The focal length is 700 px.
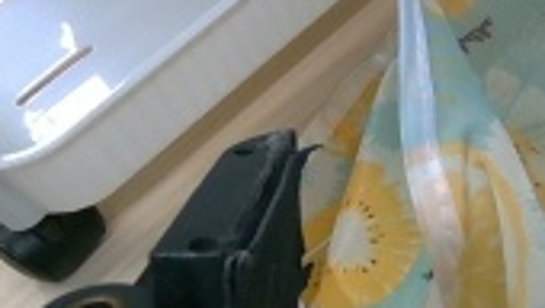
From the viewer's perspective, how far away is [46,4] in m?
0.35

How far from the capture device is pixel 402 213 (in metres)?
0.19

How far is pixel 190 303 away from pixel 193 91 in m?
0.18

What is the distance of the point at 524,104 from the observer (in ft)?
0.71

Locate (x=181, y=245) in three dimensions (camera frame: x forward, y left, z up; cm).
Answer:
(7.8, 0.9, -1.0)

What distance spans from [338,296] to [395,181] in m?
0.04

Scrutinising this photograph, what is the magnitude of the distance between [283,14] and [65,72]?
109mm

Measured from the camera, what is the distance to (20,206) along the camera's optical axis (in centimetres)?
24.5

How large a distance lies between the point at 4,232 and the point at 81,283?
0.108 feet

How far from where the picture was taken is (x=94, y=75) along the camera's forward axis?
1.031 ft

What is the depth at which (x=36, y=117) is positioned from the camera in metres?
0.31

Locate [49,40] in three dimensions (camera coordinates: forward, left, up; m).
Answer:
(0.334, 0.096, 0.051)

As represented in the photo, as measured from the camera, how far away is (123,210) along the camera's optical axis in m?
0.29

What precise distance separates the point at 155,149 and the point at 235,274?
18.5 cm

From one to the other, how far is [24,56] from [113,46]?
4.2cm

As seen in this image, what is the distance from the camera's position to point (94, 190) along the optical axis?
249 millimetres

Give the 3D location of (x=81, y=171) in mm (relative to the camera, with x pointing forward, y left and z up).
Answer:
(241, 59, -5)

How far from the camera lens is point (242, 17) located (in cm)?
25.0
